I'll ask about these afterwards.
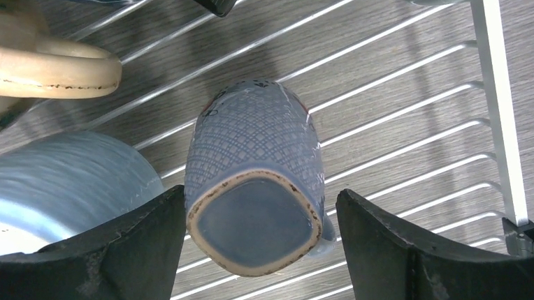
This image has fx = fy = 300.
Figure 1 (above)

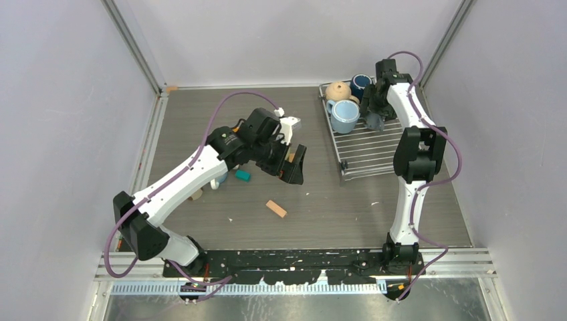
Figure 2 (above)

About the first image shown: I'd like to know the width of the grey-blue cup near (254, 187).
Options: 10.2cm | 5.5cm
5.5cm
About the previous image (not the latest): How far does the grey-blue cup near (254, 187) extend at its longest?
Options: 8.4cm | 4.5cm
8.4cm
